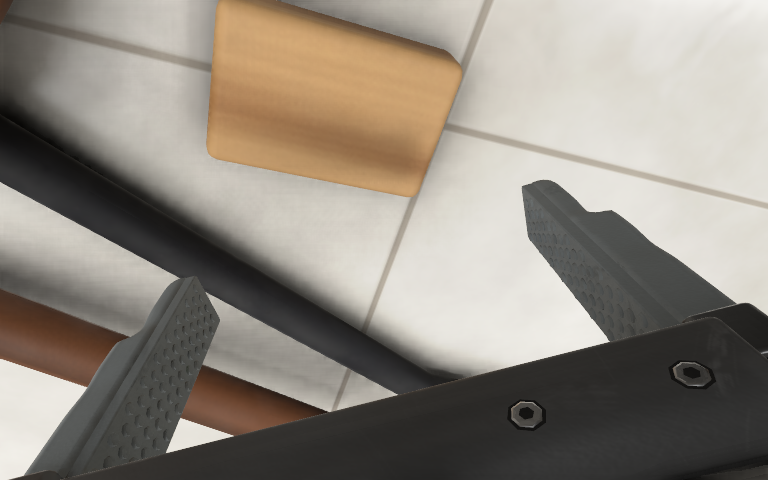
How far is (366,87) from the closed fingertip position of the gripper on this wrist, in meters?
0.06

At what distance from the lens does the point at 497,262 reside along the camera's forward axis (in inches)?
9.96

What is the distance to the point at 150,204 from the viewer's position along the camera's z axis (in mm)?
207

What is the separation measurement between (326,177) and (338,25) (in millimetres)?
57

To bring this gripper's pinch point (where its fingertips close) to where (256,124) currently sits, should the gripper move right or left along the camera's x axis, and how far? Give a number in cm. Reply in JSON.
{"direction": "left", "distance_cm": 4.1}

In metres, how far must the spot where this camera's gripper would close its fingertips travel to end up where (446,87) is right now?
0.07

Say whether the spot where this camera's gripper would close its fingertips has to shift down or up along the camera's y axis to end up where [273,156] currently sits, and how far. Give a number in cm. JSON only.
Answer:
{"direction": "up", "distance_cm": 3.8}

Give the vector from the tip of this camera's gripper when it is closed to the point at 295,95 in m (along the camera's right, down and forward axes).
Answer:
(-0.025, -0.058, 0.012)

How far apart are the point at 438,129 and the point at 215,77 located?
0.09 m

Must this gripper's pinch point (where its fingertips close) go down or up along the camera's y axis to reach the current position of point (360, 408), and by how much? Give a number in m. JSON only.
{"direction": "down", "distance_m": 0.019}

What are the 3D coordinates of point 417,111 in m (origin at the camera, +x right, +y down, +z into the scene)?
(0.013, -0.050, 0.173)

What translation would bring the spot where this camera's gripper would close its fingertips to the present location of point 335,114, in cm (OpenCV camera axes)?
(-1.1, -5.3, 1.8)

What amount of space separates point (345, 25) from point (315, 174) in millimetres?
57

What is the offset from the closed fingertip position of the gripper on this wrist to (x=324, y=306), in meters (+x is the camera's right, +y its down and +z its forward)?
(-0.027, 0.033, 0.106)

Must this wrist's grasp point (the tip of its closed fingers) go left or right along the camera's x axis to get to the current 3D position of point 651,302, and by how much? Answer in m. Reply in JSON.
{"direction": "right", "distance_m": 0.058}

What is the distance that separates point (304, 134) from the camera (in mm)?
174

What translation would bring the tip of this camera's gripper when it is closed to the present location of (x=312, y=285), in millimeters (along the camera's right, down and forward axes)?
(-32, 20, 95)

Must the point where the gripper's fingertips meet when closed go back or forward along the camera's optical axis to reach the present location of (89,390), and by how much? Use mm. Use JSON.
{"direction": "back", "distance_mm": 44}

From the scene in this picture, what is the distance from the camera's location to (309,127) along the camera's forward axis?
172 mm

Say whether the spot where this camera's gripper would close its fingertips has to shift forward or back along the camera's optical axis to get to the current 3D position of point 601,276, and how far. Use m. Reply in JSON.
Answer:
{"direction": "back", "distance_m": 0.053}
